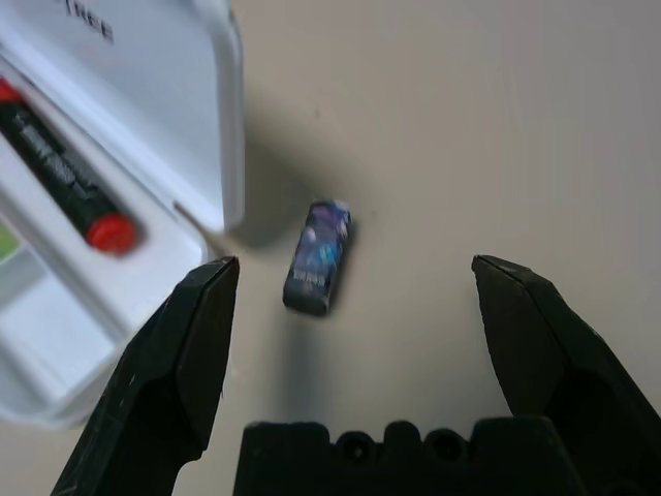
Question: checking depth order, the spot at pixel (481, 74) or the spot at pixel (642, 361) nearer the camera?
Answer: the spot at pixel (642, 361)

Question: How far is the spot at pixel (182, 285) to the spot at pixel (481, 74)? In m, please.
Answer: approx. 0.194 m

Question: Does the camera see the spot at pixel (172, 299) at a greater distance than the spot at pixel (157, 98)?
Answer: no

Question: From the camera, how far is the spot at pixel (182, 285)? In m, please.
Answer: approx. 0.102 m

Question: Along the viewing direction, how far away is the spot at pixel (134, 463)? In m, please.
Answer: approx. 0.070 m

